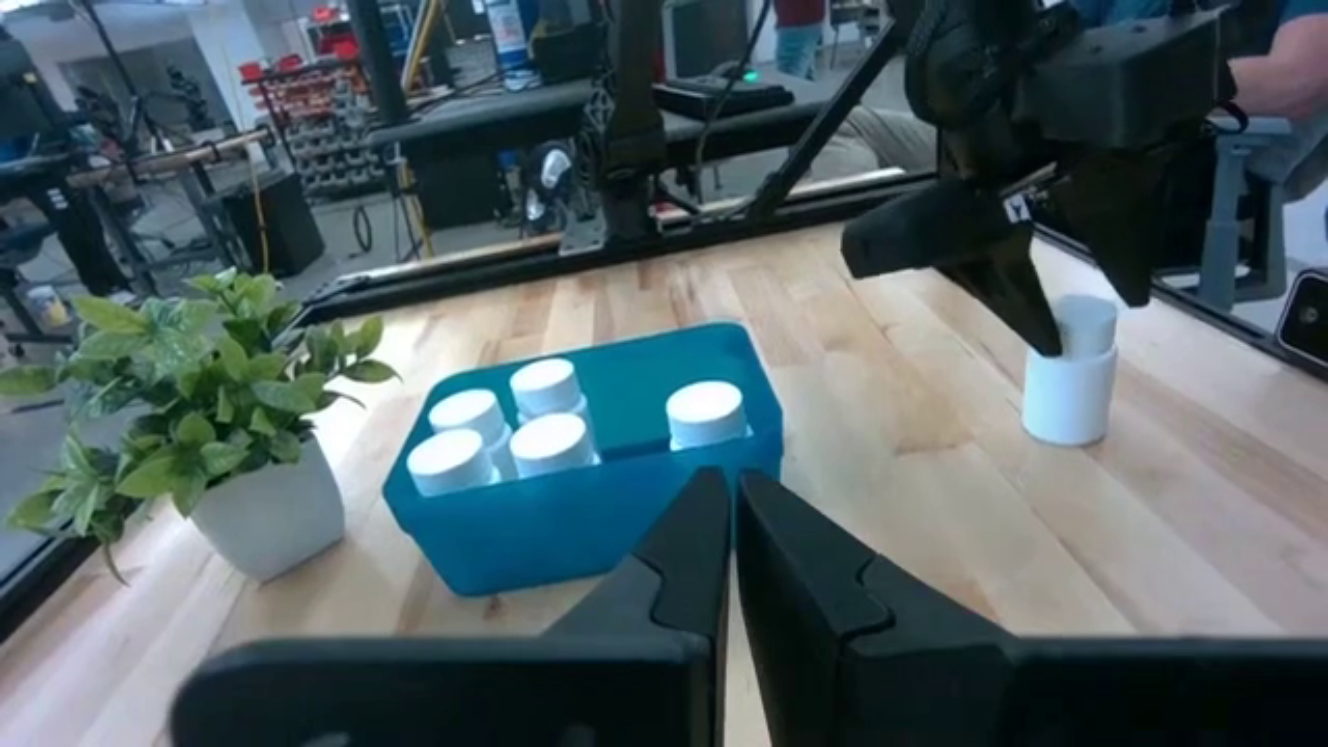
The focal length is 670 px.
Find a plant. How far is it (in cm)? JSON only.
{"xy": [204, 362], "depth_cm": 30.9}
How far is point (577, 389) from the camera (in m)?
0.375
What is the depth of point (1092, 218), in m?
0.330
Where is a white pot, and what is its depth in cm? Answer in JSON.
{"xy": [270, 517], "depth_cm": 35.5}
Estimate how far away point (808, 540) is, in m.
0.078
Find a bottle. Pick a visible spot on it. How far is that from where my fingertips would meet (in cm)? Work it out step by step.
Where the fingertips would meet: at (732, 497), depth ≈ 11.0 cm
Bottle: at (702, 407), depth ≈ 30.9 cm
Ahead = object depth − fingertip depth = 30.9 − 11.0 = 19.9 cm
Right of the fingertips ≈ 0.5 cm
Down from the fingertips ≈ -0.6 cm
Total distance = √(ahead² + right² + down²) = √(19.9² + 0.5² + (-0.6)²) = 19.9 cm
